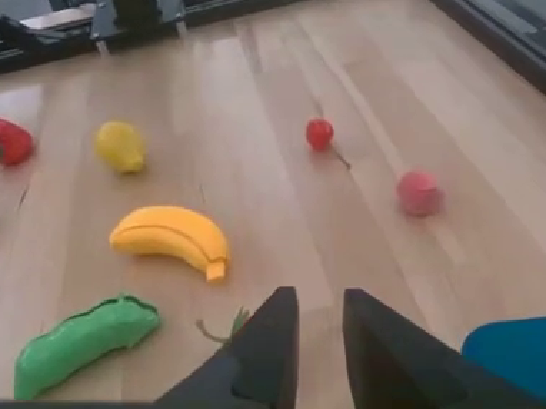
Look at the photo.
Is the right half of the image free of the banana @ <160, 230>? Yes.
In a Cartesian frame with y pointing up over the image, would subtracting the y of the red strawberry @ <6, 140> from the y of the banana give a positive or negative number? Negative.
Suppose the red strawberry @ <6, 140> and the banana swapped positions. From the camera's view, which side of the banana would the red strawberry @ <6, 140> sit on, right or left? Right.
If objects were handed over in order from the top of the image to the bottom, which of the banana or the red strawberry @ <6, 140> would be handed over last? The banana.
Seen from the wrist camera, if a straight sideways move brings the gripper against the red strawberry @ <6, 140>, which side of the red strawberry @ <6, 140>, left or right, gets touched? Right.
